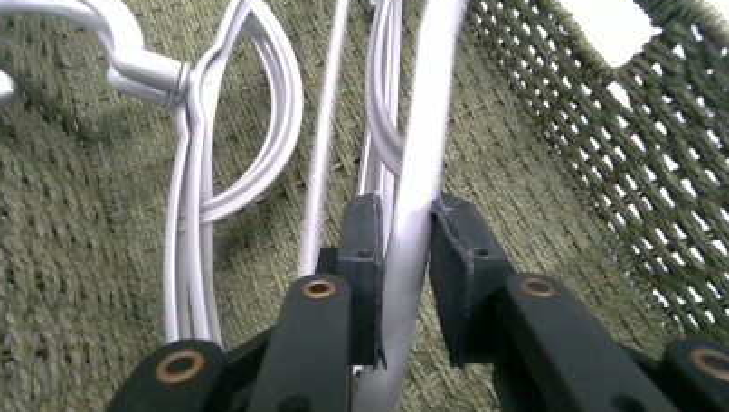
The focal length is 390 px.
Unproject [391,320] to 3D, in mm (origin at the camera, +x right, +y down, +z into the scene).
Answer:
(6, 26, 88)

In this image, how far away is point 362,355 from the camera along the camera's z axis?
0.078 m

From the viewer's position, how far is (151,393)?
0.172 feet

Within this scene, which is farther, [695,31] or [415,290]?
[695,31]

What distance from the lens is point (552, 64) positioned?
211mm

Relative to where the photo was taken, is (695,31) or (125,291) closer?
(695,31)

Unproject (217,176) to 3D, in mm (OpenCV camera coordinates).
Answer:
(-83, -17, 223)

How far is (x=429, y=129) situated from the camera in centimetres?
9.5

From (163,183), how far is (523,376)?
0.697 feet

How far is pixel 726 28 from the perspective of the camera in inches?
5.35

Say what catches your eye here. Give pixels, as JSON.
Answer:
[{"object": "hanger hook", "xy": [38, 0]}]

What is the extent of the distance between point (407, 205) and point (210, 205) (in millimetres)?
104

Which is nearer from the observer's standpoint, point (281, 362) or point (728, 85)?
point (281, 362)

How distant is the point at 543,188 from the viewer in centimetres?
23.5

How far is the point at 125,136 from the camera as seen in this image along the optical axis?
0.227m

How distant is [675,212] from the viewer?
0.181 m

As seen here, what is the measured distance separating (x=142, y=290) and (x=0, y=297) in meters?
0.089

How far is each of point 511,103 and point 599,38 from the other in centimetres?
10.2
